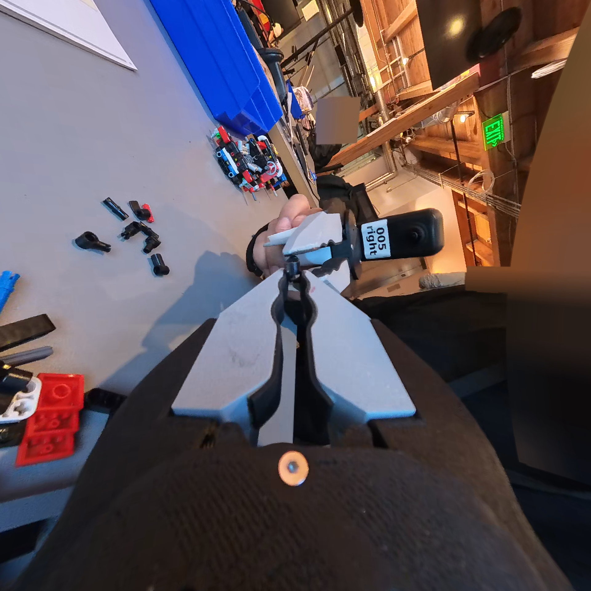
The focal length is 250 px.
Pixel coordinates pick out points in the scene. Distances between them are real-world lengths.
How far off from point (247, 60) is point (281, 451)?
0.54m

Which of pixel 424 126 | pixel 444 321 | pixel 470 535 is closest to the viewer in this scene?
pixel 470 535

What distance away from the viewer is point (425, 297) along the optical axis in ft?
1.36

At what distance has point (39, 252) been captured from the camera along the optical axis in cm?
12.3

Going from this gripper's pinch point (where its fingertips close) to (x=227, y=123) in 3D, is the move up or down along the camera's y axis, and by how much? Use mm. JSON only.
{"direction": "up", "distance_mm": 315}

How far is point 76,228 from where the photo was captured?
0.14m

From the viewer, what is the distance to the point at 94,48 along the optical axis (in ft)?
0.72

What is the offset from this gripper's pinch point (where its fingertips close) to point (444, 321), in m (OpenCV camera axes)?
(0.208, 0.051, 0.194)

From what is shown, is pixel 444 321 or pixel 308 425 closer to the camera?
pixel 308 425

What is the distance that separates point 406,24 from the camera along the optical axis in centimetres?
476.2

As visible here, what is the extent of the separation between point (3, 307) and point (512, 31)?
14.725 feet

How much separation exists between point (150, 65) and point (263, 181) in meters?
0.23

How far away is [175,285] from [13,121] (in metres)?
0.12

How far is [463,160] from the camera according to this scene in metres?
4.59

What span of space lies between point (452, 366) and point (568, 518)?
13.9 cm

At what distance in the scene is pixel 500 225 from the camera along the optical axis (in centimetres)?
413.3

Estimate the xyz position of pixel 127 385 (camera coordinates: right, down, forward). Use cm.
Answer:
(-9.2, 4.9, 13.6)

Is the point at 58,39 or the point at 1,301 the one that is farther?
the point at 58,39

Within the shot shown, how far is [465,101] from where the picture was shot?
13.465ft

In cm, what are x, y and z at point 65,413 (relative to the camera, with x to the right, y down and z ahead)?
(-9.7, 5.0, 10.4)

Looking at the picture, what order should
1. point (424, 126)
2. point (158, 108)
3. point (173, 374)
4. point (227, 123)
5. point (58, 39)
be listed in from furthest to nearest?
point (424, 126)
point (227, 123)
point (158, 108)
point (58, 39)
point (173, 374)

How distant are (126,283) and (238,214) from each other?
0.24m

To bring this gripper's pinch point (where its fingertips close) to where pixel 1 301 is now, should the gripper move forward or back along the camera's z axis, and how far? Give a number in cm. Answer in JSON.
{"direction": "back", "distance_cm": 5.2}

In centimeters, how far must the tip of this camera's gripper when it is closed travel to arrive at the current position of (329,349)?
7.9

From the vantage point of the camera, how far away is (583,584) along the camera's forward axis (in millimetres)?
158

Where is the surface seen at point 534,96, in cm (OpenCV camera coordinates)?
(301.5, -251.0, 312.8)

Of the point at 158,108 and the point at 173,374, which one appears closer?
the point at 173,374
